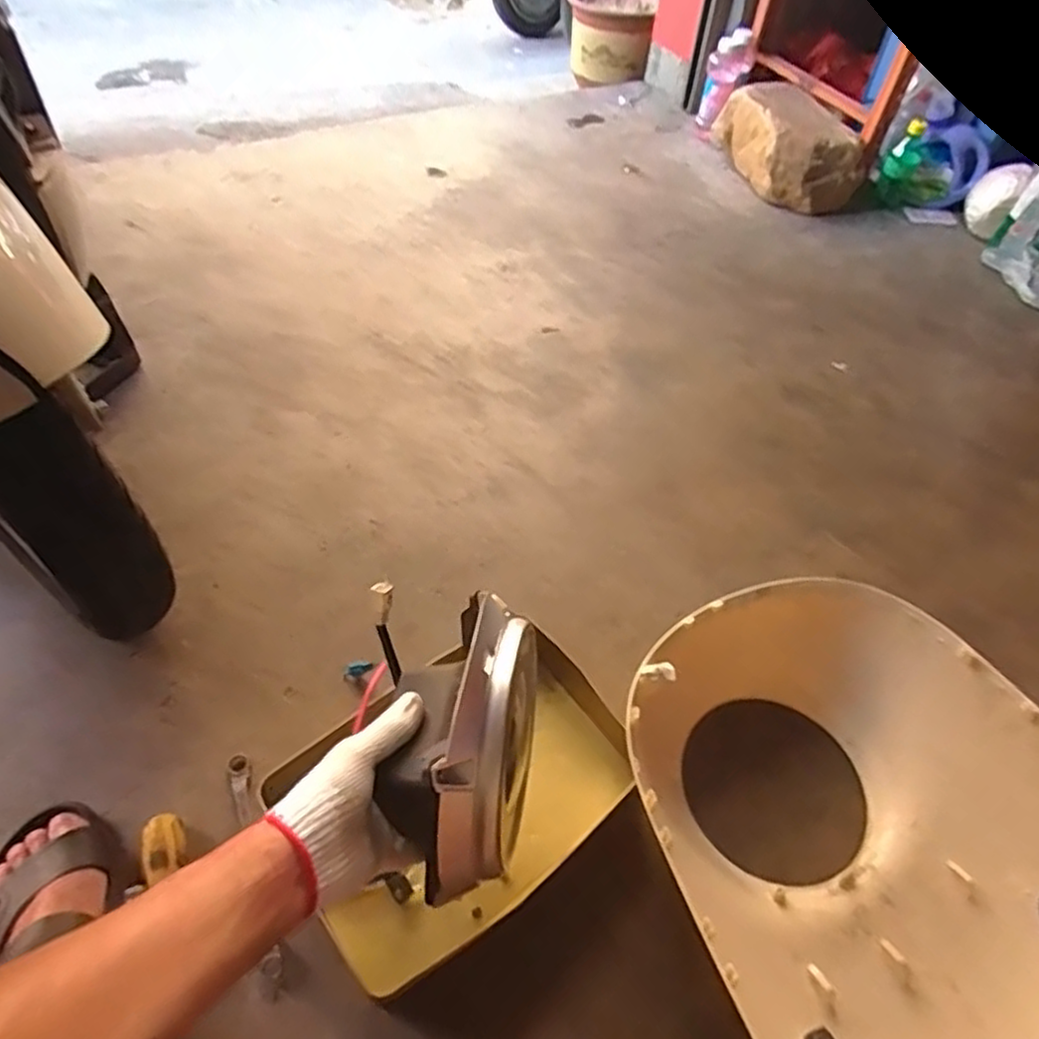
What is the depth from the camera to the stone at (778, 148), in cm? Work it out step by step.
Opposite edges: (726, 101), (851, 198)
Actual size parallel to the image plane ≈ 33.4 cm
Size in the image = √((851 − 726)² + (198 − 101)²) = 158 px
Focal length ≈ 700 px
Distance from the camera = focal length × actual size ÷ size in the image = 700 × 33.4 ÷ 158 = 148.0 cm
